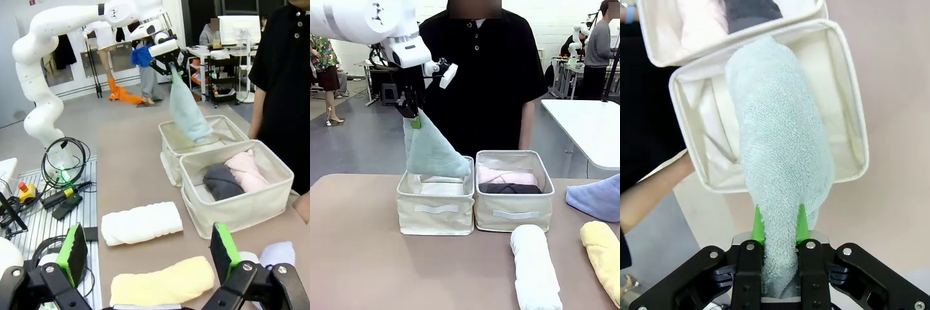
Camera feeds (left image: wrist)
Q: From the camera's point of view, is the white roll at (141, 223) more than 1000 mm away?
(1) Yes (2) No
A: 2
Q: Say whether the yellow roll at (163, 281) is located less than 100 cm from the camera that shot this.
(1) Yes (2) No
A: 1
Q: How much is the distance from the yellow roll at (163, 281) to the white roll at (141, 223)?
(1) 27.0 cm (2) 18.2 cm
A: 2
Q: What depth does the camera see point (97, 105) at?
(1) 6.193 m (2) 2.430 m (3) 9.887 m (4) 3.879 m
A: 4
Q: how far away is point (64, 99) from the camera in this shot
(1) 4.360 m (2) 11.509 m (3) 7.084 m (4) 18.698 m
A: 1
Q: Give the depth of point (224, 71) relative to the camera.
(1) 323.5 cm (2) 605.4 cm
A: 1
